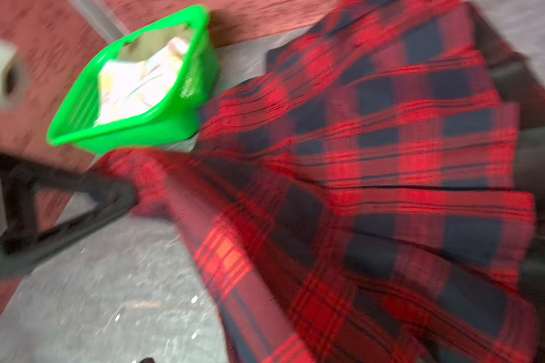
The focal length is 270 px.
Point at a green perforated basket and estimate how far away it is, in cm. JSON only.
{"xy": [168, 123], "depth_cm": 47.4}
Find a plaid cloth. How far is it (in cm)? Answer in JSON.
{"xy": [352, 216], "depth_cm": 29.4}
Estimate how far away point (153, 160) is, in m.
0.194
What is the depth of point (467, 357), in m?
0.203
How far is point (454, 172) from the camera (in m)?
0.263
